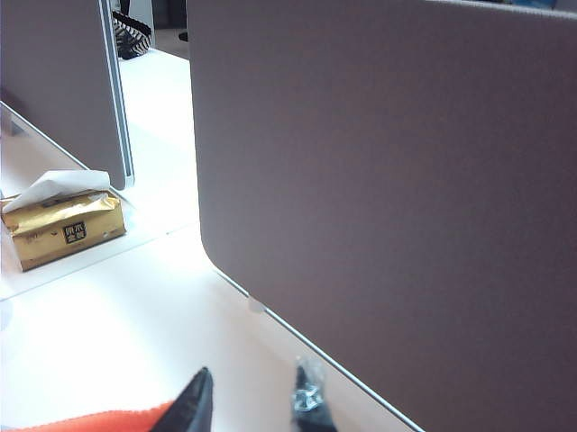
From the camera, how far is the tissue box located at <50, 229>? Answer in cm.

Roughly 51.3 cm.

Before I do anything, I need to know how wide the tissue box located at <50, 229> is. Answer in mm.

71 mm, roughly.

